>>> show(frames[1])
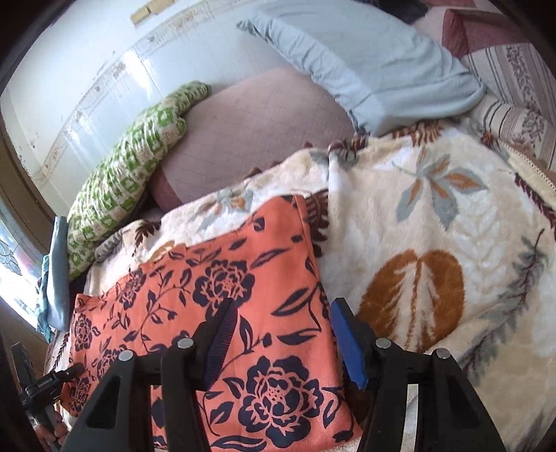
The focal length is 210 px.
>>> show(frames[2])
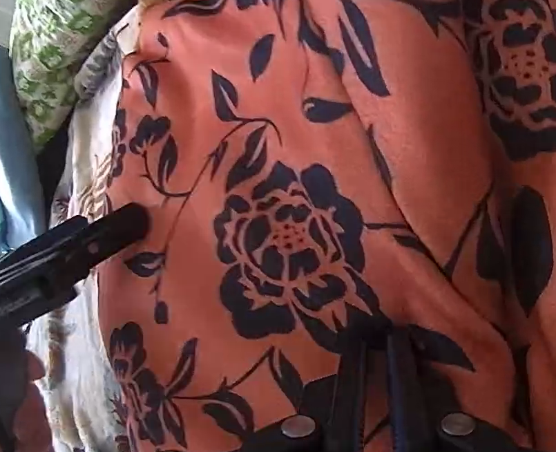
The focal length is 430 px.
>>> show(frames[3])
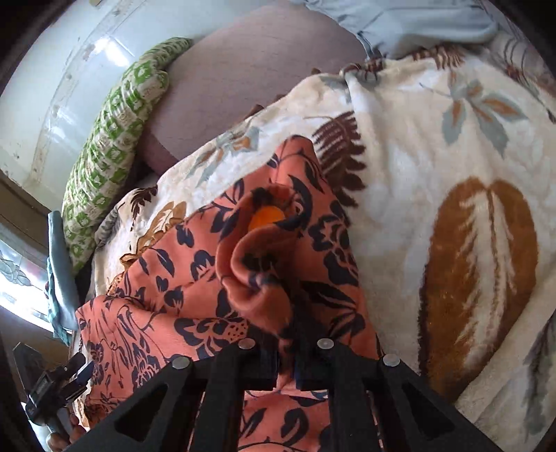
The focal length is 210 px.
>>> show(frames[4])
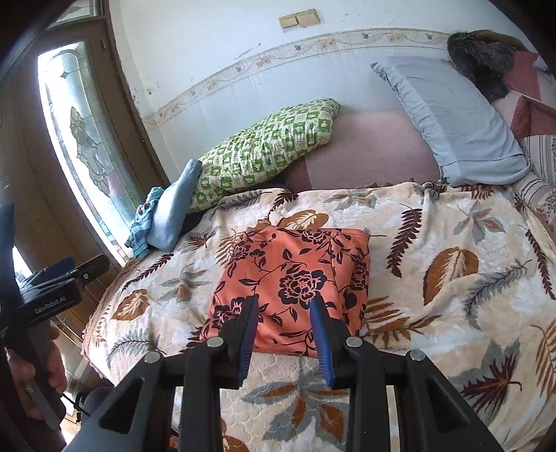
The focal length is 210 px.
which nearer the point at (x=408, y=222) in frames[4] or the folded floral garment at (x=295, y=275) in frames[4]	the folded floral garment at (x=295, y=275) in frames[4]
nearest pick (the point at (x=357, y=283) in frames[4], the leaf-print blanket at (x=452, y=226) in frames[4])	the point at (x=357, y=283) in frames[4]
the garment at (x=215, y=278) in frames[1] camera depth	22.1 centimetres
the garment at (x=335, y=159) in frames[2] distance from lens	12.5 centimetres
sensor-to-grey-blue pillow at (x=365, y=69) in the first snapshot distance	24.4 centimetres
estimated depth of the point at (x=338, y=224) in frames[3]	13.1 centimetres
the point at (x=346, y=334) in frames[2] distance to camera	12.3 centimetres
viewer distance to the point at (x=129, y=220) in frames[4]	98.3 centimetres
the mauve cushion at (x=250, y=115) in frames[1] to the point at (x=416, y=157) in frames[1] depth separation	13.6 centimetres
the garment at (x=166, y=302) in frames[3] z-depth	18.8 centimetres
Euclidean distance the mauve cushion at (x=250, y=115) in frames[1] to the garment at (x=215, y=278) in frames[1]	36.8 centimetres
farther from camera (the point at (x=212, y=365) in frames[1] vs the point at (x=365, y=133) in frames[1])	the point at (x=365, y=133) in frames[1]
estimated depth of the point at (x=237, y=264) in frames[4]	39.2 centimetres
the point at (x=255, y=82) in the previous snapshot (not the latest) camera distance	31.1 centimetres
